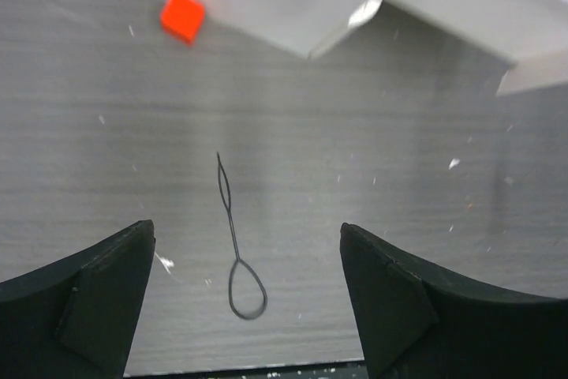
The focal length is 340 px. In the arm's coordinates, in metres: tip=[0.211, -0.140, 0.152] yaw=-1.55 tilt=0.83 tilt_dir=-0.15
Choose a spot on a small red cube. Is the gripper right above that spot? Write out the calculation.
Small red cube: at (183, 15)
Going straight down, the gripper lands at: (216, 203)
Gap right in the picture ≈ -0.027 m
Gap up in the picture ≈ 0.139 m
Picture right, in the arm's axes = (cos(yaw), sin(yaw)) = (cos(-1.55), sin(-1.55)) = (0.021, -1.000)
Picture up, in the arm's axes = (-sin(yaw), cos(yaw)) = (1.000, 0.021)
Move = gap right * picture right + gap up * picture up = -0.027 * (0.021, -1.000) + 0.139 * (1.000, 0.021) = (0.138, 0.030) m
Target = tip + move = (0.211, -0.140) + (0.138, 0.030) = (0.349, -0.110) m
Length of the move = sqrt(0.138^2 + 0.030^2) = 0.141 m
Lined up (within 0.02 m)? 0.141 >= 0.02, so no
